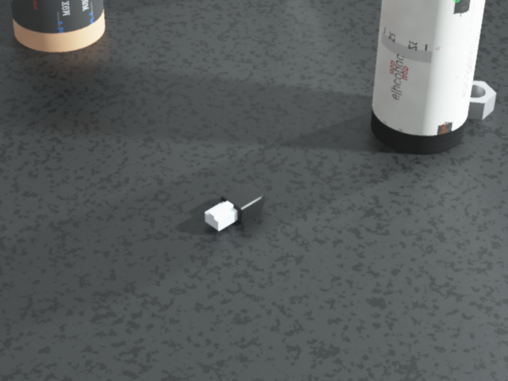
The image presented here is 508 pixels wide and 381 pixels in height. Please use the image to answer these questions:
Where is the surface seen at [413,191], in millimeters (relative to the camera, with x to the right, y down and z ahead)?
(96, 1, 705)

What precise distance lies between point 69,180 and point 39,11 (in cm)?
15.6

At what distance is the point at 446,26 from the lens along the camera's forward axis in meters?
0.68

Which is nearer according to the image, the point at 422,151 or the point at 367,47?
the point at 422,151

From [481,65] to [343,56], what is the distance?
0.10 m

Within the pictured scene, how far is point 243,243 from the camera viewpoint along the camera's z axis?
0.67 metres

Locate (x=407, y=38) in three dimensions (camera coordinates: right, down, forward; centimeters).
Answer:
(9.0, -8.9, 68.9)

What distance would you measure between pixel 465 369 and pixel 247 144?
0.22 m

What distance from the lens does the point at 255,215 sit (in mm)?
683

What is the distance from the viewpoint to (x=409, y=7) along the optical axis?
677mm

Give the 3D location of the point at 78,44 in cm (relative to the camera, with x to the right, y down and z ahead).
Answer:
(-12.4, -10.3, 82.7)

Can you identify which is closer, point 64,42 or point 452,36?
point 452,36

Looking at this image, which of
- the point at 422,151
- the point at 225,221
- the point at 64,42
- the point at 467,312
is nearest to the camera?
the point at 467,312

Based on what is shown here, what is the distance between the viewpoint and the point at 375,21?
34.09 inches

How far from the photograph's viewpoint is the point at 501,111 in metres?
0.78

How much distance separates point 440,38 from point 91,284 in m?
0.25

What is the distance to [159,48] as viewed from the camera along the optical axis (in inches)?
32.71

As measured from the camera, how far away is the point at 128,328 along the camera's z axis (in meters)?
0.61

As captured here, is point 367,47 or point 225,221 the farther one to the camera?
point 367,47

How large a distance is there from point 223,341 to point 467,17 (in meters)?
0.24

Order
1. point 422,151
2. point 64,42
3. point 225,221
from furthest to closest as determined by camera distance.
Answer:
point 64,42 > point 422,151 > point 225,221

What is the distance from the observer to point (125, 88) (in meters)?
0.79

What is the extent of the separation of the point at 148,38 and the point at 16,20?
0.308ft
